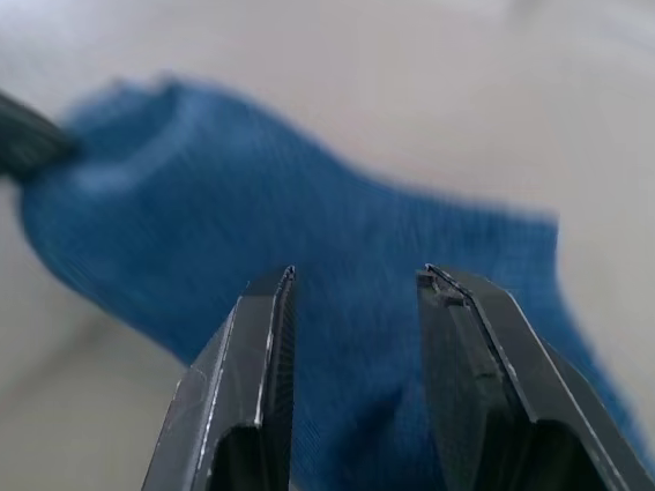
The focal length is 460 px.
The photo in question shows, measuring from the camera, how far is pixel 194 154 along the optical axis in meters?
0.127

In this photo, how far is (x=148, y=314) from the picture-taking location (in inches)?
4.51

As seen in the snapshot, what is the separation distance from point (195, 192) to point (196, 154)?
0.012m

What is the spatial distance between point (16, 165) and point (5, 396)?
61mm

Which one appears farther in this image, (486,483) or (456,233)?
(456,233)

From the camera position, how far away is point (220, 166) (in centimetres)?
12.7

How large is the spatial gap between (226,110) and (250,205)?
1.27 inches

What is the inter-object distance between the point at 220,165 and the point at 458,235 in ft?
0.227

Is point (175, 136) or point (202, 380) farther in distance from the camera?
point (175, 136)

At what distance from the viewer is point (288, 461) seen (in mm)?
69

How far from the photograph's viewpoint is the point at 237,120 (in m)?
0.134

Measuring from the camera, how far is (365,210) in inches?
5.02

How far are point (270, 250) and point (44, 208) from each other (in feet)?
0.202

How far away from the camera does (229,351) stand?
68 mm

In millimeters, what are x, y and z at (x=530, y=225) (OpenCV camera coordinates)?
(58, -6, 130)

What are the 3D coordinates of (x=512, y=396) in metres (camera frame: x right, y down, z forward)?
(0.024, 0.020, 0.061)

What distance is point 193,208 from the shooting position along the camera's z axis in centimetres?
12.3

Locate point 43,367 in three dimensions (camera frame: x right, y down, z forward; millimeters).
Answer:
(-73, 32, 115)

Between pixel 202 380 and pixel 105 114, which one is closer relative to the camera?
pixel 202 380

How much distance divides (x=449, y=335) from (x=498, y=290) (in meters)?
0.012

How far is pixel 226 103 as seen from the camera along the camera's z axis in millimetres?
137
